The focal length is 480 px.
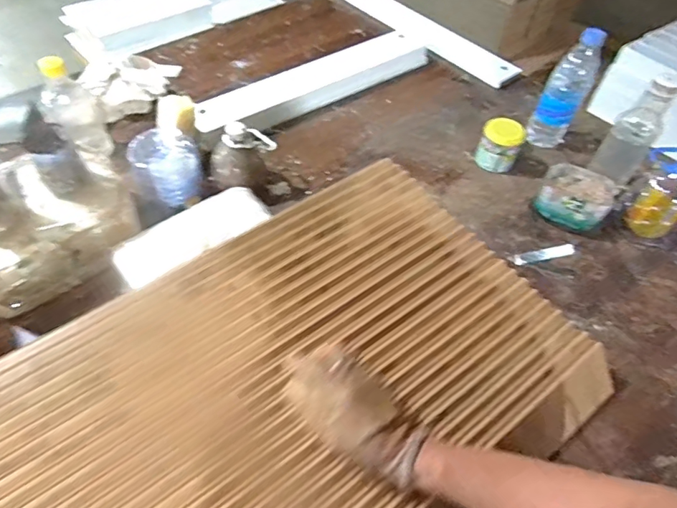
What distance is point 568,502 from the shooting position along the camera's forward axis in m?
0.41

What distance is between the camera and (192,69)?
1.01 metres

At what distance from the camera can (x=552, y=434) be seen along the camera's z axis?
576 millimetres

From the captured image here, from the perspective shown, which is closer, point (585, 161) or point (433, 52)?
point (585, 161)

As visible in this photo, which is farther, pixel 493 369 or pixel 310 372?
pixel 493 369

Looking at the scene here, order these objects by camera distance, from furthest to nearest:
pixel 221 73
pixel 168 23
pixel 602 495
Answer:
1. pixel 168 23
2. pixel 221 73
3. pixel 602 495

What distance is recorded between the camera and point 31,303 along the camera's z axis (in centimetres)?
64.0

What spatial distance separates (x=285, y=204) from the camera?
2.650 ft

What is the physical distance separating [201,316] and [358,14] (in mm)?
904

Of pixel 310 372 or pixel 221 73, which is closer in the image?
pixel 310 372

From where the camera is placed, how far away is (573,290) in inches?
28.25

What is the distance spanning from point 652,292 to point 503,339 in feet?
0.94

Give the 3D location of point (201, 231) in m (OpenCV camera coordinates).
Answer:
(-0.196, -0.033, 0.679)

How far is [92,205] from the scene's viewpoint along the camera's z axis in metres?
0.66

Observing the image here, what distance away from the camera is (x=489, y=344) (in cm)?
59.4

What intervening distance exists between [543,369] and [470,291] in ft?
0.42

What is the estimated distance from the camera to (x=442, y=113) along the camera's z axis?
990 mm

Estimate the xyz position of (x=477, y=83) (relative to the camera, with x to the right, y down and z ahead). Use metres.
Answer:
(0.296, -0.364, 1.044)

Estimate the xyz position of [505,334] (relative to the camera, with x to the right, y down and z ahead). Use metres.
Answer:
(0.204, 0.098, 0.603)

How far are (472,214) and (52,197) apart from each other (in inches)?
25.48

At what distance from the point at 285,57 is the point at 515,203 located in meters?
0.58

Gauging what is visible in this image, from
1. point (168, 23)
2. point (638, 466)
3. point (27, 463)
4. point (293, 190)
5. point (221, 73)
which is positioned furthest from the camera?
point (168, 23)

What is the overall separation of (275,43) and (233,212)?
568 millimetres
